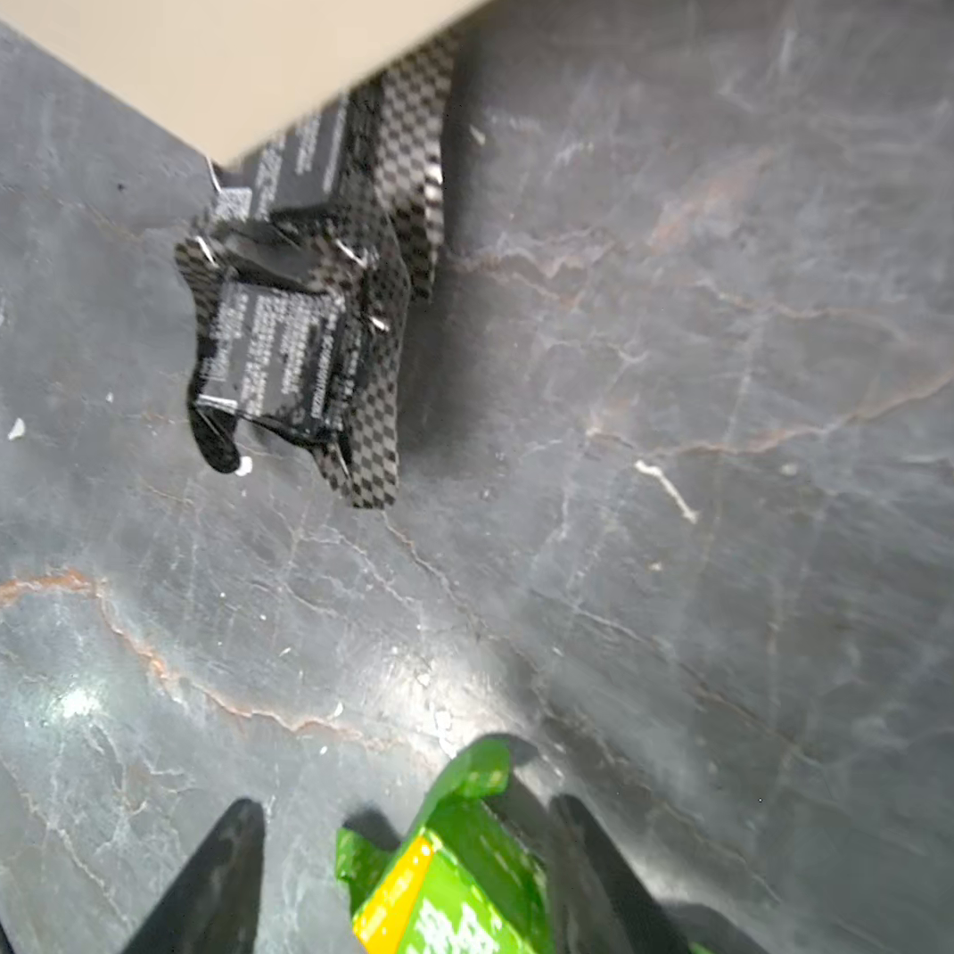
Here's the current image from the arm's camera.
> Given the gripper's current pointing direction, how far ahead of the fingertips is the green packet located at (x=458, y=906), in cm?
0.7
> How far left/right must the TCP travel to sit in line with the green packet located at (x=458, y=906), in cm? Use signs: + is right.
+1.0
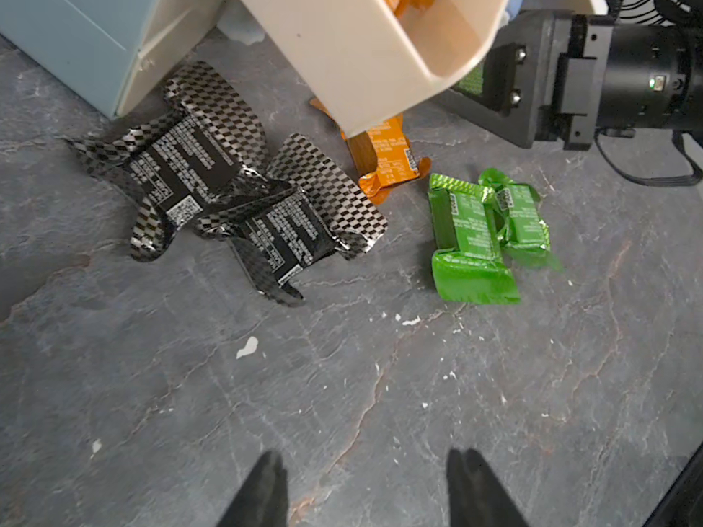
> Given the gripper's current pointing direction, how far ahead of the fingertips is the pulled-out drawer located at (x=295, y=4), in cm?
7.7
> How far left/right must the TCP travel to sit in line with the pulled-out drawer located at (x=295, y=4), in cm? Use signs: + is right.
-2.0
